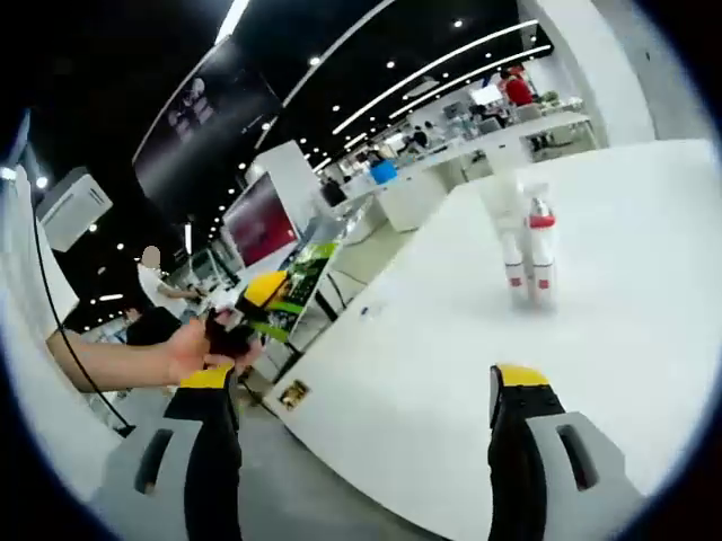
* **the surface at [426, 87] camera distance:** 168.0 in
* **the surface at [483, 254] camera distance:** 19.6 in
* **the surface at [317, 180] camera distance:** 180.3 in
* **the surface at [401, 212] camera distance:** 121.6 in
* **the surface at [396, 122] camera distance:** 192.1 in
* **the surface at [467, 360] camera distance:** 11.5 in
